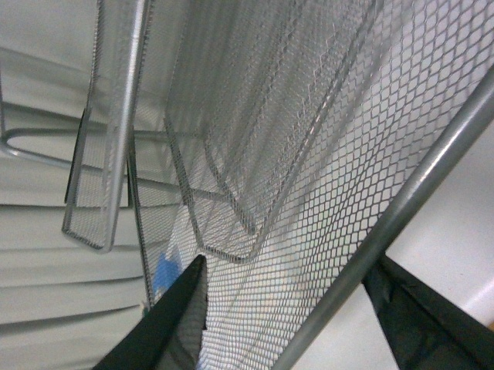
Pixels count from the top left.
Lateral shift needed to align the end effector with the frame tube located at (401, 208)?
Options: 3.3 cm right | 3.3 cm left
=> 3.3 cm right
